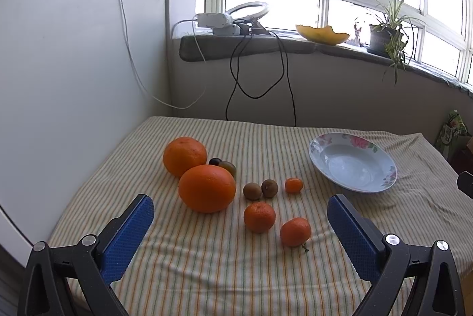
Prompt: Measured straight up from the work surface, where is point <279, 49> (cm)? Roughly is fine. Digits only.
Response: 16

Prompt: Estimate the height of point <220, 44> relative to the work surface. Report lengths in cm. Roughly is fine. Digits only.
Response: 17

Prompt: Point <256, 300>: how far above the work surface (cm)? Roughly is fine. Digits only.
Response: 0

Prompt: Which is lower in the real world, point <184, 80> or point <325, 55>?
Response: point <184, 80>

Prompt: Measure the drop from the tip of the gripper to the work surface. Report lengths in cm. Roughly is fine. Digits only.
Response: 13

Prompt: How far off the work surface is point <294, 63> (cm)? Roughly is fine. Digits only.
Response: 12

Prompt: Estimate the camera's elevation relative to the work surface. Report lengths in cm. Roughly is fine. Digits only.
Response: 23

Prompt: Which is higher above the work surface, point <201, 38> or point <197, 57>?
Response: point <201, 38>

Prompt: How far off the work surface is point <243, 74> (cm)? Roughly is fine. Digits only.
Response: 8

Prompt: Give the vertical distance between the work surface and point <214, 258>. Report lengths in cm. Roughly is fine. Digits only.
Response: 0

